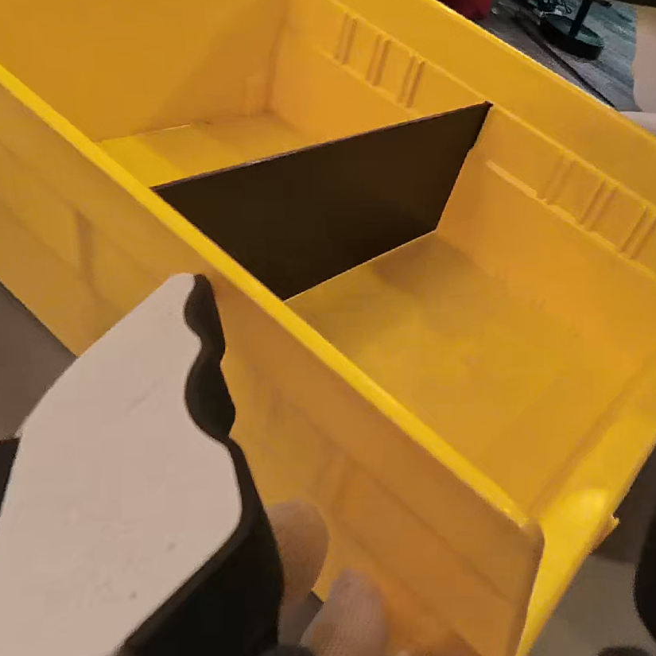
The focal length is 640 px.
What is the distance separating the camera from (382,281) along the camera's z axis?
0.982 feet

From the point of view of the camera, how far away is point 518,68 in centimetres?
28.0

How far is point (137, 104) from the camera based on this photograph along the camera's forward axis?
0.331 meters

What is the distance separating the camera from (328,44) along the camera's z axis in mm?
348

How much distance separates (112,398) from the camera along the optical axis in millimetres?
98

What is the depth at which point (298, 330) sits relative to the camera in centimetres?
13.4
